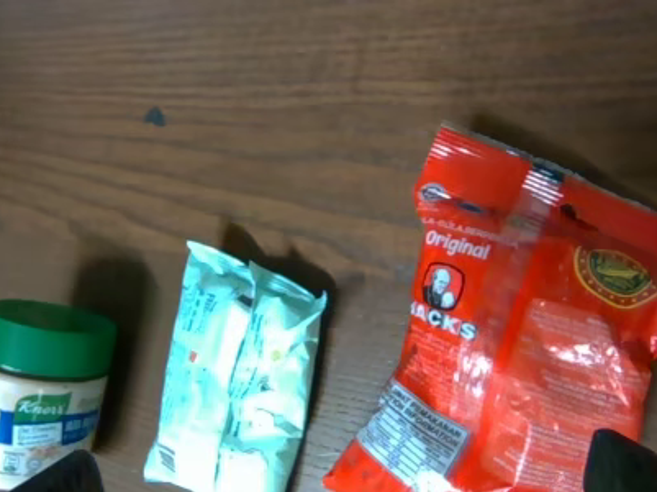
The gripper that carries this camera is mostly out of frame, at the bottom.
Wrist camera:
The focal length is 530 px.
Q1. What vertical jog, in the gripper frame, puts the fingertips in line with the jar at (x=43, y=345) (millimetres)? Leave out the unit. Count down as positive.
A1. 55

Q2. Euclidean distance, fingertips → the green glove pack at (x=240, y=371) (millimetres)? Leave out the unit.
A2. 151

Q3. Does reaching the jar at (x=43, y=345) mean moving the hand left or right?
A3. left

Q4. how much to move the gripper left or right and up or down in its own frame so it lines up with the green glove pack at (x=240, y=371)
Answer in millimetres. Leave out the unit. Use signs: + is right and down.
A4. -42, 61

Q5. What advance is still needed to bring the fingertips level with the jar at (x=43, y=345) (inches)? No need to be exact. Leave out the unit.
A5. 6

